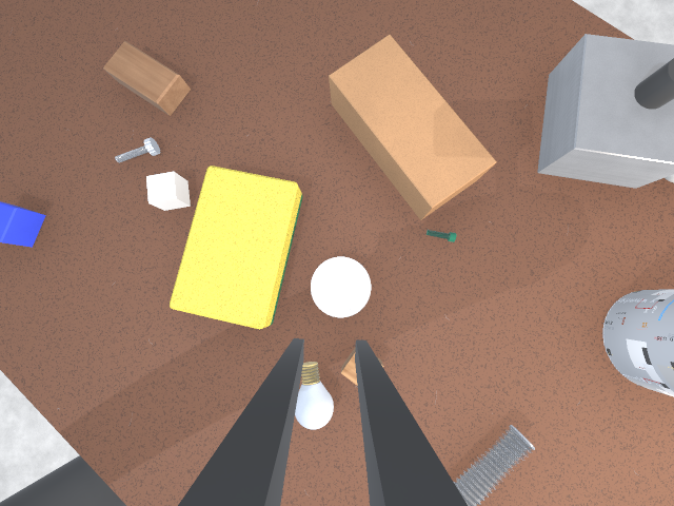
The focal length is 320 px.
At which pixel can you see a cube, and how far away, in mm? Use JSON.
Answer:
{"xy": [167, 191], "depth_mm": 253}

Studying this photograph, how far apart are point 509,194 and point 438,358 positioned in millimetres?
147

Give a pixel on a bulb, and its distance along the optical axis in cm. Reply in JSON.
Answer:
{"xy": [313, 400], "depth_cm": 22.4}

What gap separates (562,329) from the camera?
24.7cm

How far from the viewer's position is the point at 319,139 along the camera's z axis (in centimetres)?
27.8

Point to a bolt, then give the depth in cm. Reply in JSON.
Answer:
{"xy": [442, 235], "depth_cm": 25.5}

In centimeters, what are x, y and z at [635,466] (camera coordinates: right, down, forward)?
(22.0, 15.7, 23.2)

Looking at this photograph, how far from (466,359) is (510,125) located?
0.20 meters

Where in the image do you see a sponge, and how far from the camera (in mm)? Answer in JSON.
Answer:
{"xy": [238, 248], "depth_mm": 239}

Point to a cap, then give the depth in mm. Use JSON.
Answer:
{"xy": [340, 287], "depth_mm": 246}

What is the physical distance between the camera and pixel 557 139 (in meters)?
0.24

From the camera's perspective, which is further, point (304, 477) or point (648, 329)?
point (304, 477)

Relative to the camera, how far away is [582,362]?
0.798 ft

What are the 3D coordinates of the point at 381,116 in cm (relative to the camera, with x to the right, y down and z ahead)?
(3.3, -10.2, 23.6)

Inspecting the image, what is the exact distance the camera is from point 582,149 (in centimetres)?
22.0

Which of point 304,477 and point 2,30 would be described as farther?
point 2,30

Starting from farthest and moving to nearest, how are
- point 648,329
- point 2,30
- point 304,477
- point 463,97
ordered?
point 2,30 > point 463,97 > point 304,477 > point 648,329

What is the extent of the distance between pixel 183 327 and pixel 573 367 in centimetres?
31.1

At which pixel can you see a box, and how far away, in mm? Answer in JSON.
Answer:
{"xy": [408, 127], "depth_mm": 234}

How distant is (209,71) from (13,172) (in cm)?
20.0

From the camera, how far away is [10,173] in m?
0.29

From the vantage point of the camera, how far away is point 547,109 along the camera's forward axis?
26.7 centimetres

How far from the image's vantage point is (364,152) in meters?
0.27
